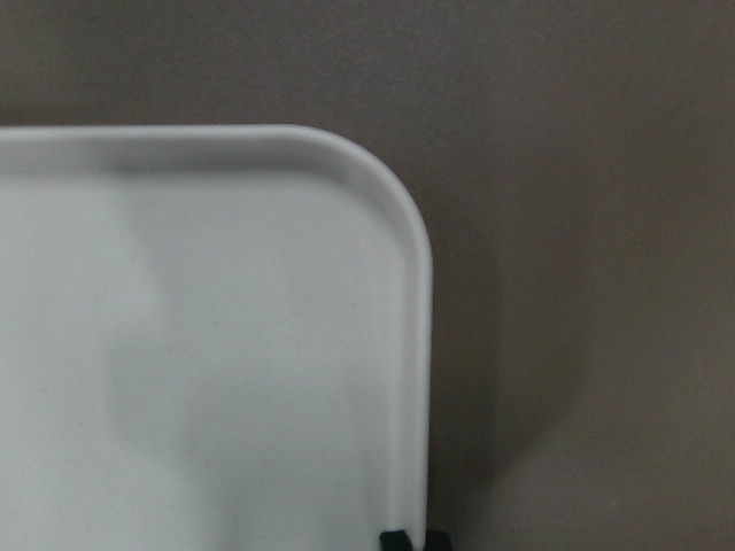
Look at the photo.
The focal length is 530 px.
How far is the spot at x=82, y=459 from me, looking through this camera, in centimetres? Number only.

14.3

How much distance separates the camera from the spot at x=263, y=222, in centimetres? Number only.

13.6

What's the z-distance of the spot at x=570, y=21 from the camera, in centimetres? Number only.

12.7

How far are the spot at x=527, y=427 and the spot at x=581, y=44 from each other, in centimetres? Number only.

10.2

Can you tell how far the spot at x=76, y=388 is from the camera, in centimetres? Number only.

14.0

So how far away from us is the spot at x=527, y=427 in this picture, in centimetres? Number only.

15.0

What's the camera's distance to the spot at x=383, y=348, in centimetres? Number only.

14.2

